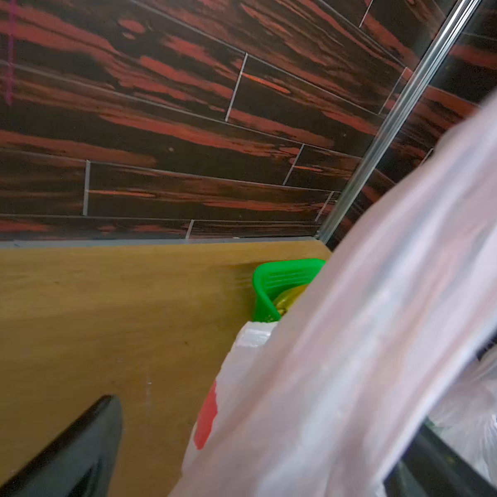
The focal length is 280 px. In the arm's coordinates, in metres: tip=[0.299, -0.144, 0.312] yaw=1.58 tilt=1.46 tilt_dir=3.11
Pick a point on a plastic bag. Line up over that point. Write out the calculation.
Plastic bag: pixel (493, 384)
Going straight down, the gripper lands: below the image
Gap right in the image ≈ 0.162 m
Gap up in the image ≈ 0.048 m
Image right, in the arm's axes = (cos(yaw), sin(yaw)) = (cos(1.58), sin(1.58)) = (-0.009, 1.000)
Image up, in the arm's axes = (-sin(yaw), cos(yaw)) = (-1.000, -0.009)
Move = gap right * image right + gap up * image up = 0.162 * (-0.009, 1.000) + 0.048 * (-1.000, -0.009) = (-0.049, 0.162) m
New position = tip + move = (0.299, -0.144) + (-0.049, 0.162) = (0.250, 0.018) m
Distance to move = sqrt((-0.049)^2 + 0.162^2) = 0.169 m
Lined up already (within 0.02 m)? 0.169 >= 0.02, so no
